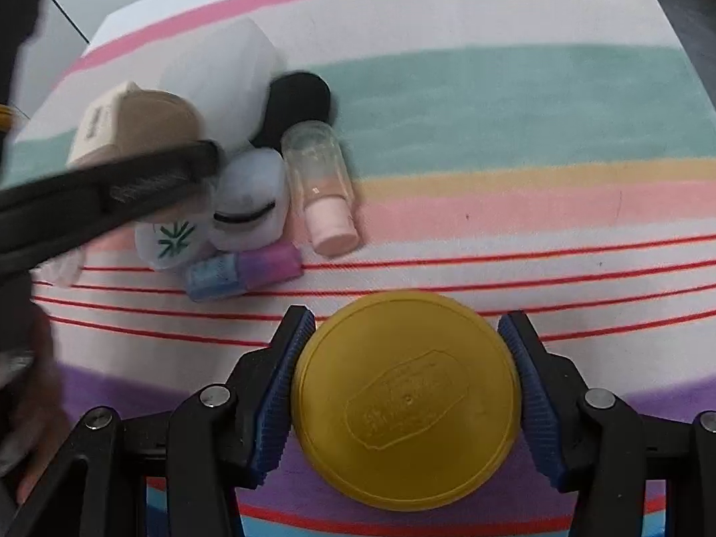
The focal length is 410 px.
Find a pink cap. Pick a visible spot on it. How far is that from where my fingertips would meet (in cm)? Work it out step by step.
Where the fingertips would meet: at (403, 330), depth ≈ 12.9 cm
Pink cap: at (330, 226), depth ≈ 17.9 cm
Ahead = object depth − fingertip depth = 17.9 − 12.9 = 5.0 cm
Right of the fingertips ≈ -3.2 cm
Down from the fingertips ≈ -3.2 cm
Distance = √(ahead² + right² + down²) = √(5.0² + (-3.2)² + (-3.2)²) = 6.7 cm
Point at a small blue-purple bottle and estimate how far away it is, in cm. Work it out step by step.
Position in the image: (244, 272)
Edges: (238, 252), (247, 293)
Apparent size = √((247 − 238)² + (293 − 252)²) = 42 px
True size ≈ 1.9 cm
Depth = focal length × true size / apparent size = 410 × 1.9 / 42 = 18.5 cm
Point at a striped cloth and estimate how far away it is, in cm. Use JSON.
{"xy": [535, 125], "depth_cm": 20.1}
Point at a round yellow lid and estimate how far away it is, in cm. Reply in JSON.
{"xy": [404, 402], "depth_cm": 8.7}
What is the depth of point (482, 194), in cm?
19.1
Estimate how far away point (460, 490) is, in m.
0.08
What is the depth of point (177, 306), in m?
0.19
